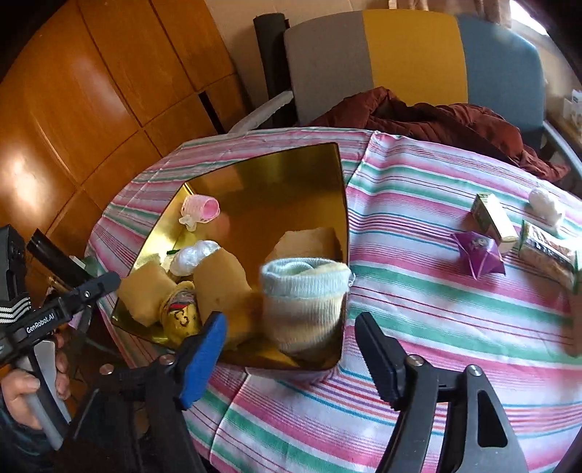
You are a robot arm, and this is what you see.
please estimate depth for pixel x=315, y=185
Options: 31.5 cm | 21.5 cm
31.5 cm
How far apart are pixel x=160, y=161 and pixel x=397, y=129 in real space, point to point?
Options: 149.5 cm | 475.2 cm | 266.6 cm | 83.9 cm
83.9 cm
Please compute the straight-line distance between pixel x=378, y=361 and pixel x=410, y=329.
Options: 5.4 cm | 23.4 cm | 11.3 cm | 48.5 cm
11.3 cm
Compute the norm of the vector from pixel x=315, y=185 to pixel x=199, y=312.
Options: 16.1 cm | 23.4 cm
23.4 cm
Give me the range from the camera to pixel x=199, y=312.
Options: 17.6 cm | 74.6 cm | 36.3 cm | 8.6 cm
17.6 cm
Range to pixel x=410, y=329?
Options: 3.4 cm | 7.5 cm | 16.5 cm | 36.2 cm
16.5 cm
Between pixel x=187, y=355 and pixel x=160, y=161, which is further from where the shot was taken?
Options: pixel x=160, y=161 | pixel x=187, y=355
pixel x=160, y=161
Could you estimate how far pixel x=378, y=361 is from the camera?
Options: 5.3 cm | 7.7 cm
7.7 cm
